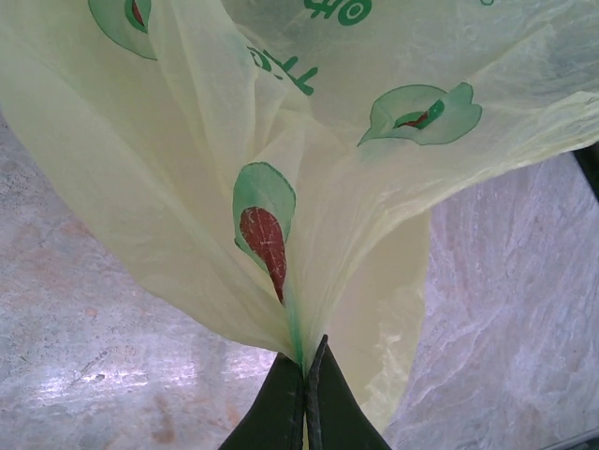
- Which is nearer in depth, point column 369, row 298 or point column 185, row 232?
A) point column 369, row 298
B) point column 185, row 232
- B)
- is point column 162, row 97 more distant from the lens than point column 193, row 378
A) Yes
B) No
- B)
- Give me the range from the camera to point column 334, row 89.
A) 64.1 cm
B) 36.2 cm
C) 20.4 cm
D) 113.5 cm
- C)
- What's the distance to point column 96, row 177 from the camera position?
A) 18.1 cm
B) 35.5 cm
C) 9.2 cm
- A)
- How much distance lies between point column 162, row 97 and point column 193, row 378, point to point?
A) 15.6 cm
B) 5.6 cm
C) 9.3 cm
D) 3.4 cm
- A)
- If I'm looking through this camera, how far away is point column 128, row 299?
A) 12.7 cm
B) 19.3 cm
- B)
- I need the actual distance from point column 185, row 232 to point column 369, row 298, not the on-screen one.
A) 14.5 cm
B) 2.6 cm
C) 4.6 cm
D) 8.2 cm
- A)
